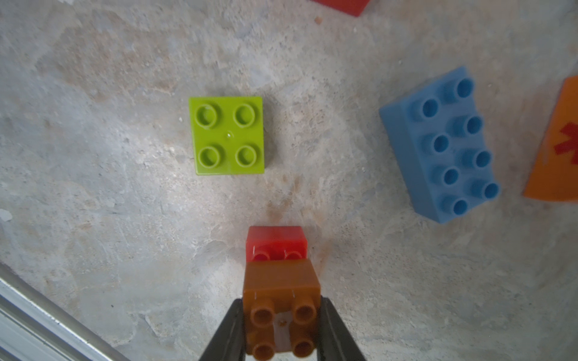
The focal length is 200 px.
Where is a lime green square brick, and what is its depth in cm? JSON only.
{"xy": [225, 118], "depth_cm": 9.1}
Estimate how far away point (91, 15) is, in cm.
9.7
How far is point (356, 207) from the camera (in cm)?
12.3
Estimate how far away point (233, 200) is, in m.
0.119
